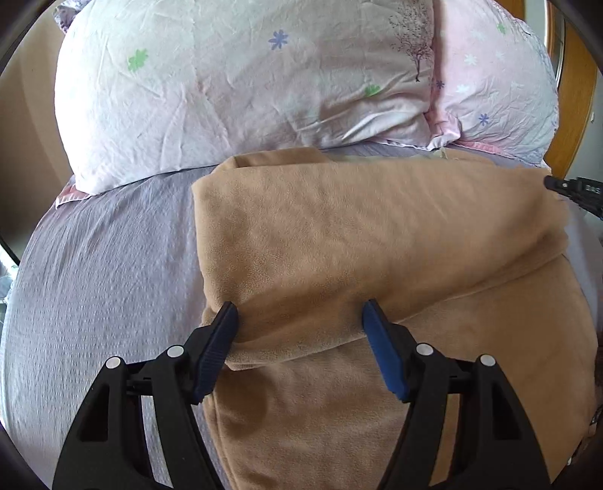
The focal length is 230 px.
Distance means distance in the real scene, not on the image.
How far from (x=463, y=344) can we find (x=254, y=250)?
0.15 m

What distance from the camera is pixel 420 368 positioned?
0.07 m

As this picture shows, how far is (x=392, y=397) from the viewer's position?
0.328 feet

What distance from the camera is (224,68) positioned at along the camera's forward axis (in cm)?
16.8

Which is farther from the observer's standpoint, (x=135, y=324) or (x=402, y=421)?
(x=135, y=324)

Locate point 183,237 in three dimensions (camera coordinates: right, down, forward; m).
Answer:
(-0.091, -0.005, 0.169)

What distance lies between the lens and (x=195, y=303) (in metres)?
0.14

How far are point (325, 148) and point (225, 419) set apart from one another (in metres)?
0.27

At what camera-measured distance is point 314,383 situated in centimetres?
10.8

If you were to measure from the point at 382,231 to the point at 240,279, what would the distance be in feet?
0.30

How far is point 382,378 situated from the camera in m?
0.11

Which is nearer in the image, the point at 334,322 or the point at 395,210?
the point at 334,322

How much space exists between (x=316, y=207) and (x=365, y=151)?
16.0cm

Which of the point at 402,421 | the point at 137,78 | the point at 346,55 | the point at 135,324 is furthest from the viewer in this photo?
the point at 346,55

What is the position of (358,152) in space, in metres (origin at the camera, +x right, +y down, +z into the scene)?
(0.073, -0.111, 0.262)

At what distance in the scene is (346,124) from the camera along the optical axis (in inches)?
9.40

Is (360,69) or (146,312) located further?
(360,69)

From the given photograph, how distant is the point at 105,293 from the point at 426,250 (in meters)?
0.24

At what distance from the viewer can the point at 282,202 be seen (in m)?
0.15

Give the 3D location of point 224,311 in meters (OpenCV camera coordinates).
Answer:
(-0.034, 0.031, 0.100)

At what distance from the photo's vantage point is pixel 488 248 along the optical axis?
0.14 meters

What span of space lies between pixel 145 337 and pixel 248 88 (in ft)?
0.75

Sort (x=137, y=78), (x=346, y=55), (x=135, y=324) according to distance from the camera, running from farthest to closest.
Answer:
(x=346, y=55), (x=137, y=78), (x=135, y=324)
